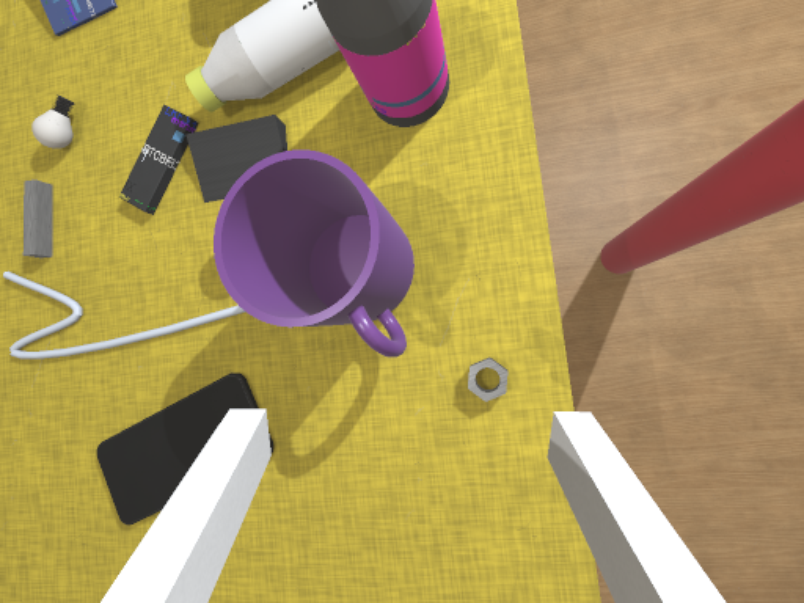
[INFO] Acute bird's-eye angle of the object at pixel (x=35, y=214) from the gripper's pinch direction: 87°
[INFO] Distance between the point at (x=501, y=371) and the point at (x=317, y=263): 6 inches
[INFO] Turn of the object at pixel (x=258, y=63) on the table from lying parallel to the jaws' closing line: 26°
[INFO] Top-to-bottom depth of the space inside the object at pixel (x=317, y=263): 4 inches
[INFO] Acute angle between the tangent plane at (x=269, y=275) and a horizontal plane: 89°
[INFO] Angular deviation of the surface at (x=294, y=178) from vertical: 1°
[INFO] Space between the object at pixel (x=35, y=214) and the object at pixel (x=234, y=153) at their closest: 6 inches
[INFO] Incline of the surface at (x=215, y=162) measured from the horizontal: 18°
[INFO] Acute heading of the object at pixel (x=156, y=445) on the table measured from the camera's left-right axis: 27°
